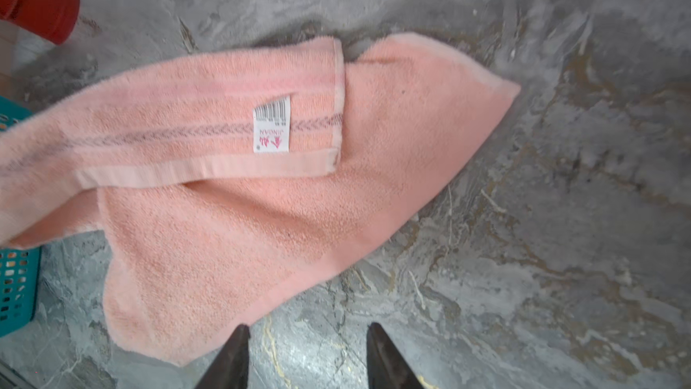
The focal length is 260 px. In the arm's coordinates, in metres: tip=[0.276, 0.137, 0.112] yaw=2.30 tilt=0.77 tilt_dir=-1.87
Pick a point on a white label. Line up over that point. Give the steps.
White label: at (274, 112)
Spot straight below the gripper: (370, 288)
Gap right in the image ≈ -0.054 m
Gap up in the image ≈ 0.115 m
Image right, in the arm's axes = (cos(yaw), sin(yaw)) = (cos(2.30), sin(2.30)) = (-0.666, 0.746)
Image up, in the arm's axes = (-sin(yaw), cos(yaw)) = (-0.746, -0.666)
Move = gap right · image right + gap up · image up = -0.054 · (-0.666, 0.746) + 0.115 · (-0.746, -0.666) = (-0.050, -0.117) m
Goal = tip + move = (0.276, 0.137) + (-0.050, -0.117) = (0.226, 0.020) m
Distance to move = √((-0.050)² + (-0.117)²) = 0.127 m
Lined up before the move (within 0.02 m)? 0.127 ≥ 0.02, so no
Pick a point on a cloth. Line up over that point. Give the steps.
Cloth: at (229, 226)
Spot straight below the gripper: (370, 288)
Gap right in the image ≈ -0.091 m
Gap up in the image ≈ 0.040 m
Image right, in the arm's axes = (cos(yaw), sin(yaw)) = (cos(2.30), sin(2.30)) = (-0.666, 0.746)
Image up, in the arm's axes = (-sin(yaw), cos(yaw)) = (-0.746, -0.666)
Move = gap right · image right + gap up · image up = -0.091 · (-0.666, 0.746) + 0.040 · (-0.746, -0.666) = (0.031, -0.095) m
Goal = tip + move = (0.276, 0.137) + (0.031, -0.095) = (0.307, 0.042) m
Distance to move = √(0.031² + (-0.095)²) = 0.100 m
Lined up before the move (within 0.02 m)? 0.100 ≥ 0.02, so no
